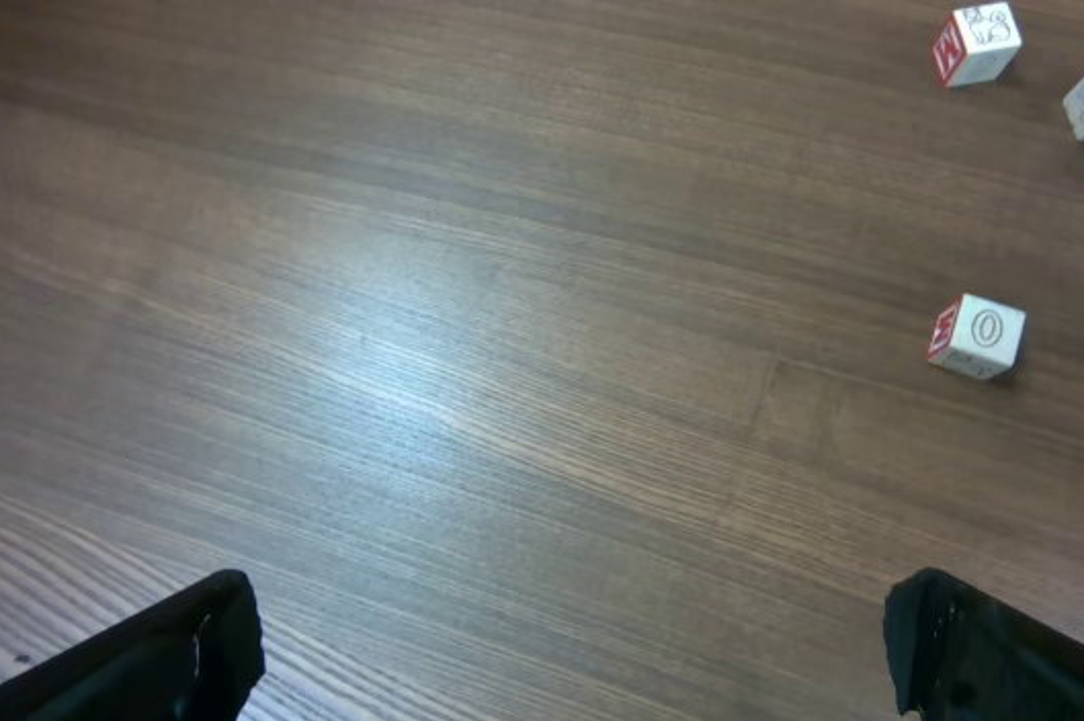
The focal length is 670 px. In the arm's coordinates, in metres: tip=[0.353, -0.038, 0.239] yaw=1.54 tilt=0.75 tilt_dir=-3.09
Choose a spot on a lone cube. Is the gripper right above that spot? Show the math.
Lone cube: at (984, 334)
Spot straight below the gripper: (620, 582)
Offset right in the picture ≈ 0.183 m
Offset up in the picture ≈ 0.119 m
Picture right, in the arm's axes = (cos(yaw), sin(yaw)) = (cos(1.54), sin(1.54)) = (0.031, 1.000)
Picture up, in the arm's axes = (-sin(yaw), cos(yaw)) = (-1.000, 0.031)
Move = offset right * picture right + offset up * picture up = 0.183 * (0.031, 1.000) + 0.119 * (-1.000, 0.031) = (-0.113, 0.187) m
Goal = tip + move = (0.353, -0.038) + (-0.113, 0.187) = (0.240, 0.149) m
Length of the move = sqrt((-0.113)^2 + 0.187^2) = 0.218 m
Lined up (within 0.02 m)? 0.218 >= 0.02, so no
